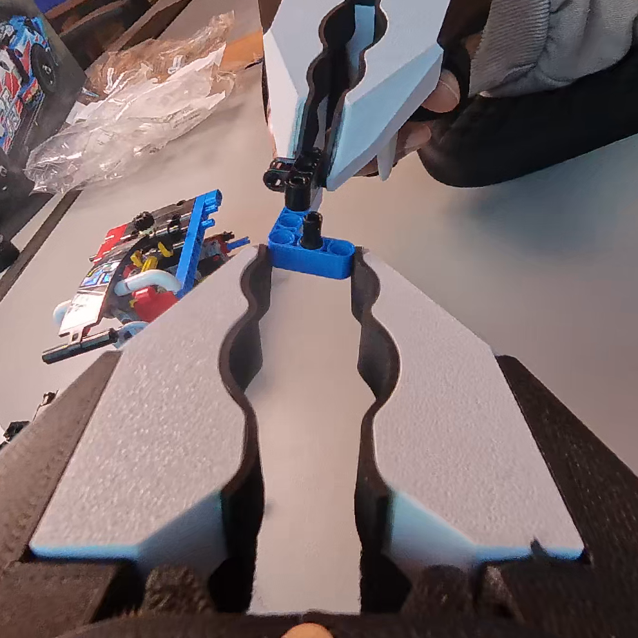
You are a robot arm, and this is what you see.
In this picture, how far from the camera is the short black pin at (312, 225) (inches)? 5.1 in
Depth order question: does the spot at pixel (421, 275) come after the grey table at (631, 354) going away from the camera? yes
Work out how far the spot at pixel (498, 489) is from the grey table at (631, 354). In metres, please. 0.161 m
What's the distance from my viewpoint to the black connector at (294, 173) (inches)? 5.6 in
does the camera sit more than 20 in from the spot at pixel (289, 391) no
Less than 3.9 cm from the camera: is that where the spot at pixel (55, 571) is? no
